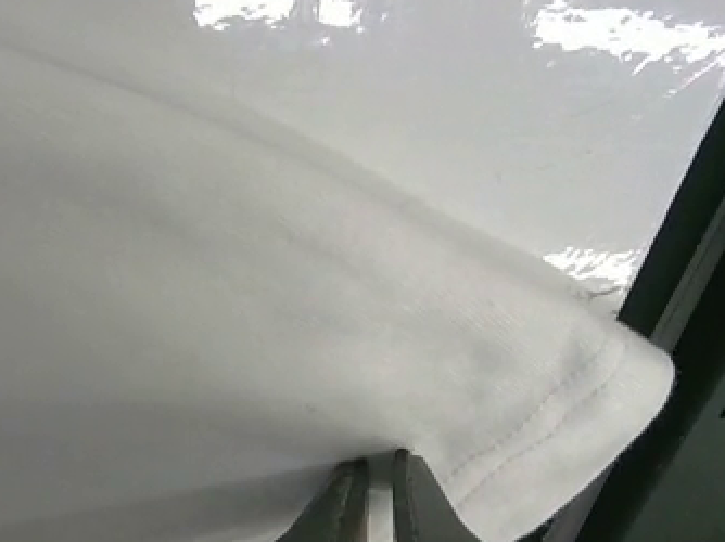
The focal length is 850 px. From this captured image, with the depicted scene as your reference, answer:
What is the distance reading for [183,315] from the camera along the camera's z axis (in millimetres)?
116

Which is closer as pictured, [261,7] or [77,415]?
[261,7]

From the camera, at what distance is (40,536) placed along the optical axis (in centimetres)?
13.1

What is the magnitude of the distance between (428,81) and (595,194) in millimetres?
38

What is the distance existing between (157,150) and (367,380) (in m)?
0.05

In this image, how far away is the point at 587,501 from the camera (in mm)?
195

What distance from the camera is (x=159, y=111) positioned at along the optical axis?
0.10 metres

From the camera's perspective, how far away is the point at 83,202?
102 millimetres

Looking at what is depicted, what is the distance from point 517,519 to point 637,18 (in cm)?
9.6

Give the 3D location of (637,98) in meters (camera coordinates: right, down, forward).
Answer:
(0.039, -0.024, 0.124)

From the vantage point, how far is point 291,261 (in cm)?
11.6

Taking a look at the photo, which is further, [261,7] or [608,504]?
[608,504]

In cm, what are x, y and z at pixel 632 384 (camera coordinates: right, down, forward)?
(4.8, 2.0, 15.0)

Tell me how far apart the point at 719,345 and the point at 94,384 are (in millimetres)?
122

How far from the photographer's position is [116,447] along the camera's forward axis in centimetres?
12.6

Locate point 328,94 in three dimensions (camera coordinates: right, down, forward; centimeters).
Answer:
(-0.4, -2.1, 10.4)

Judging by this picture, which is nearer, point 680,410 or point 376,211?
point 376,211

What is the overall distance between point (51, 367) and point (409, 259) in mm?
51

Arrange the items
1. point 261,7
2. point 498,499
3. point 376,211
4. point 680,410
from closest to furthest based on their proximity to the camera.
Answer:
point 261,7
point 376,211
point 498,499
point 680,410

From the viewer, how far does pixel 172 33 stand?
92 mm

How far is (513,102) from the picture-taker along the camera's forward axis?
115mm

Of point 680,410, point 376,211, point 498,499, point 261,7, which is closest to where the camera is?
point 261,7

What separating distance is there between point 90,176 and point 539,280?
0.07 meters
